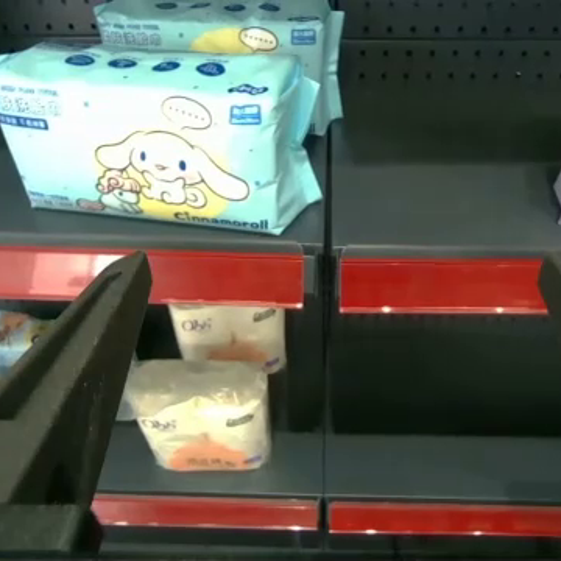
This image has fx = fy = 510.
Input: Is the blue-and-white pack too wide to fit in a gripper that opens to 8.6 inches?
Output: no
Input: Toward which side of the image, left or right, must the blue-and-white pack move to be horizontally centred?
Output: right
